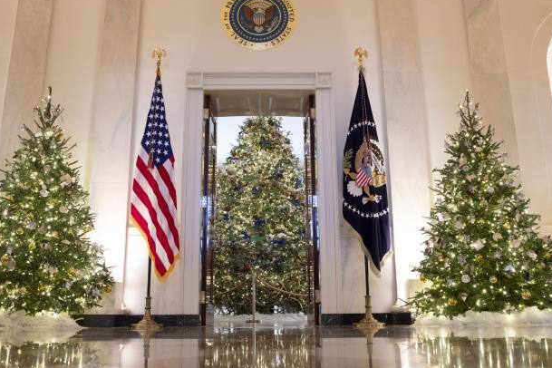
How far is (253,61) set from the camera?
8.09m

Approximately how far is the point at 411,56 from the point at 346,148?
88.2 inches

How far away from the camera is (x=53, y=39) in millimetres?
8189

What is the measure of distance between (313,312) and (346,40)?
4.60m

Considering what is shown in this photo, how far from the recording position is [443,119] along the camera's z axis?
316 inches

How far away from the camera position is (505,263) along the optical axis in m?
5.56

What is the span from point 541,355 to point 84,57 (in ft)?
26.3

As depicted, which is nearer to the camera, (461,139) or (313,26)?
(461,139)

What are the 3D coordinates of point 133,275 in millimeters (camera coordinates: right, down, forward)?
(-2143, 1372, 7124)

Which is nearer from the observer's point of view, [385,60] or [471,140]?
[471,140]

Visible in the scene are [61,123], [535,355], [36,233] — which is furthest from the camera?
[61,123]

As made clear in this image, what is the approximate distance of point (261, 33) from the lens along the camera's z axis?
823cm

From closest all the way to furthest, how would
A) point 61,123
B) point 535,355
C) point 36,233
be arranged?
point 535,355, point 36,233, point 61,123

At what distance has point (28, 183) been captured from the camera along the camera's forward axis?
6.10 metres

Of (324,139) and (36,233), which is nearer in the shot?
(36,233)

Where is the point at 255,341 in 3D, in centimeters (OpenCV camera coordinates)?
(-16, 117, 353)

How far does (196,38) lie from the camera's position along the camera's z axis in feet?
26.8

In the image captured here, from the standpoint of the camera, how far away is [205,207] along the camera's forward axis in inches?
298

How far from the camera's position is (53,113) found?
25.5 feet

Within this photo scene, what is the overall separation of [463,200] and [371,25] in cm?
387

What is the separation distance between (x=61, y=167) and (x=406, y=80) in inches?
220

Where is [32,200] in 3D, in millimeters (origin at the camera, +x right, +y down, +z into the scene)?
(-3098, 214, 6012)

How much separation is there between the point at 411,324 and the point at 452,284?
4.92 feet
